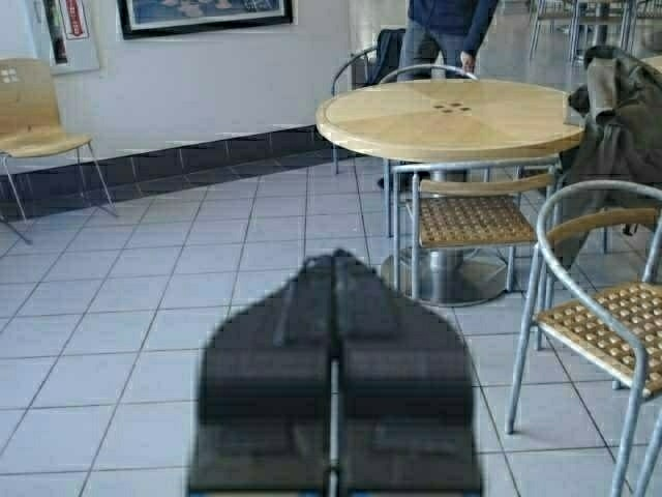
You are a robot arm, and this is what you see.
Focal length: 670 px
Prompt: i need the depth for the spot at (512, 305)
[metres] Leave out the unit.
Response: 2.31

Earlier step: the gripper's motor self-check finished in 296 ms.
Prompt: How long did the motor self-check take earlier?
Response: 296 ms

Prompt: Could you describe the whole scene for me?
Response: This looks like a seating area with a pale tiled floor, a round wooden table and metal-framed chairs with woven seats. A person stands behind the table, and a dark garment is draped over a chair on the right. A dark gripper reaches in from the bottom, and part of a framed picture hangs on the wall.

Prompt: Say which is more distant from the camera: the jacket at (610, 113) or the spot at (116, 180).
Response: spot at (116, 180)

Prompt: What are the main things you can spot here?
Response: round table, chairs, jacket, framed picture, person, gripper

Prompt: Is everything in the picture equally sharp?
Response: No, the dark gripper in the foreground is blurry while the room behind it is clearer.

